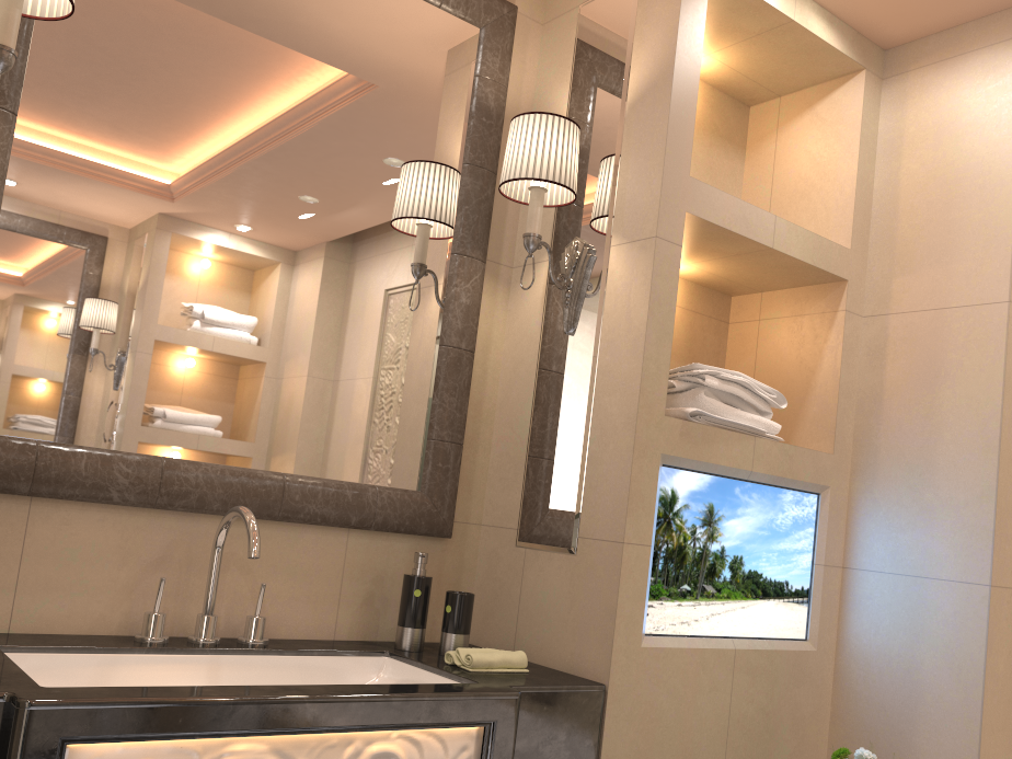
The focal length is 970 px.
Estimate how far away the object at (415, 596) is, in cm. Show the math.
Opposite edges: (421, 552), (408, 652)
Real span ~ 21.7 cm
Span in pixels = sqrt((421 - 408)**2 + (652 - 552)**2) = 101 px
Depth = focal length * real span / span in pixels = 970 * 21.7 / 101 = 208.4 cm
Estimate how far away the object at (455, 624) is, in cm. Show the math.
Opposite edges: (451, 590), (443, 658)
Real span ~ 14.7 cm
Span in pixels = sqrt((451 - 443)**2 + (658 - 590)**2) = 68 px
Depth = focal length * real span / span in pixels = 970 * 14.7 / 68 = 209.7 cm
